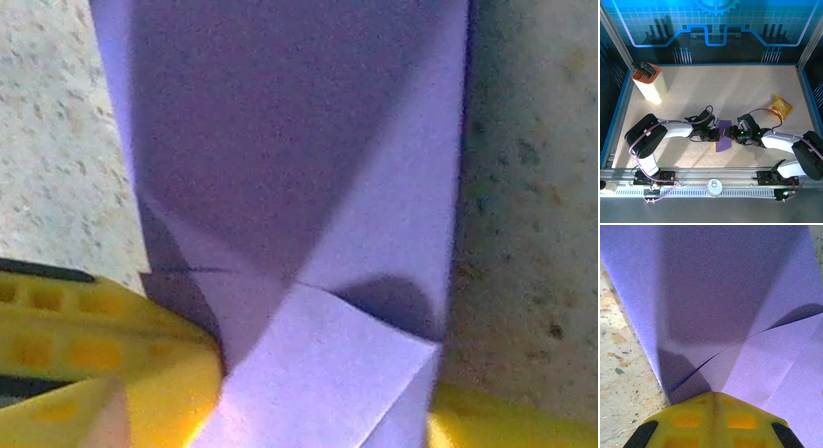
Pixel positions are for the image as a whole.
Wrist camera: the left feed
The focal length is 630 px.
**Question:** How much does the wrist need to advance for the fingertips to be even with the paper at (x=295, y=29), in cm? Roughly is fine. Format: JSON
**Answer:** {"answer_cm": 4}

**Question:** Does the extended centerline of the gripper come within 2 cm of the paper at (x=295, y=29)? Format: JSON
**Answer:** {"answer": false}

